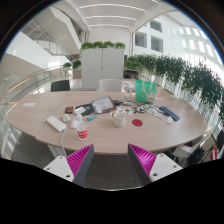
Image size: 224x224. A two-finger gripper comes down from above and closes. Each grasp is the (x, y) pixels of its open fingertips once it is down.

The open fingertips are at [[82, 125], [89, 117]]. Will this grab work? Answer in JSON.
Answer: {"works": false, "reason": "misses"}

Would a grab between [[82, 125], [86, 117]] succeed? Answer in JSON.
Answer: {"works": false, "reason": "misses"}

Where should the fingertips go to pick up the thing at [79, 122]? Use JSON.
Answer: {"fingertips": [[74, 121], [84, 118]]}

